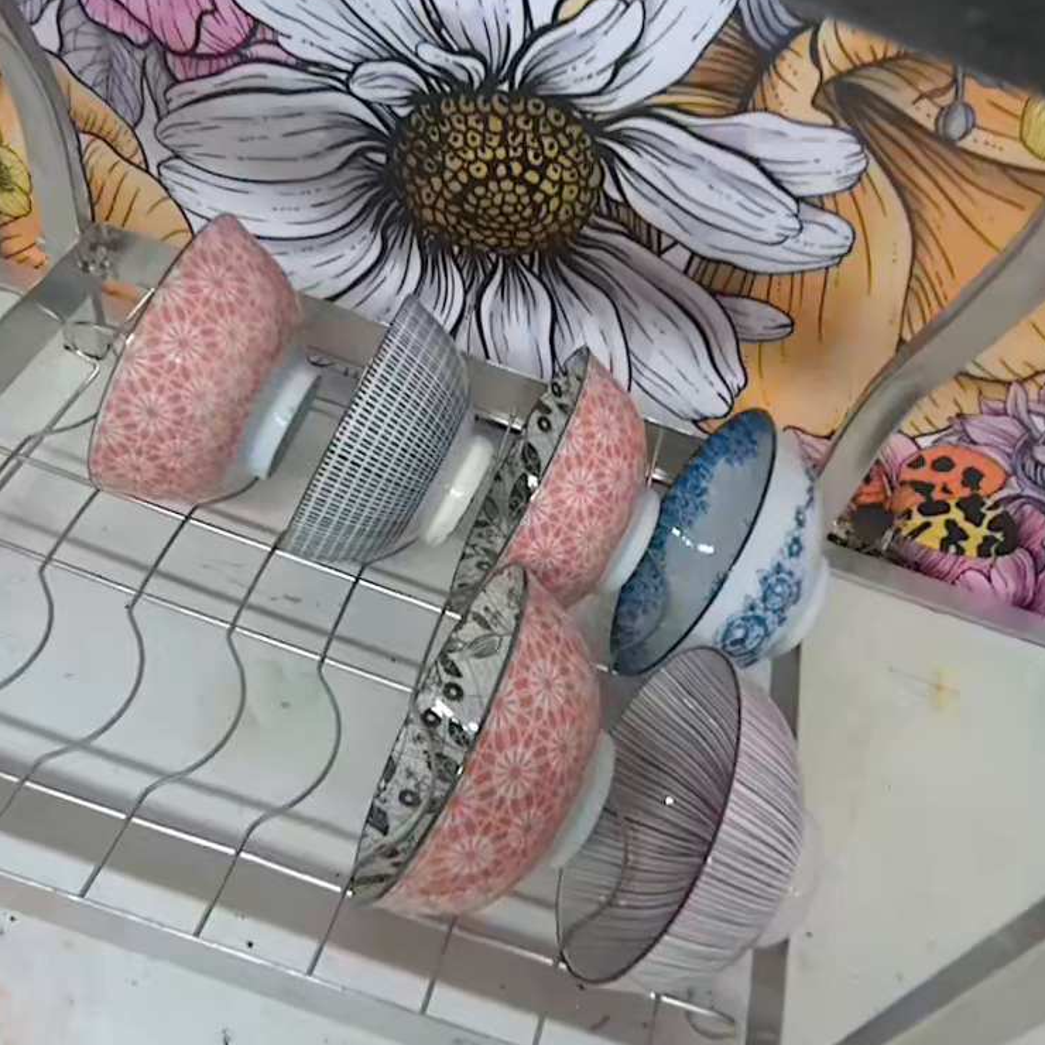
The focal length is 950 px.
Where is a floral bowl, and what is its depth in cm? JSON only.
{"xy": [213, 374], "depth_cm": 34.8}
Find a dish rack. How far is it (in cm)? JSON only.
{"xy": [16, 681], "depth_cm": 38.4}
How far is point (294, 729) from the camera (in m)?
0.400
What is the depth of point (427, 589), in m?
0.456
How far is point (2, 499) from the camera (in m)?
0.435
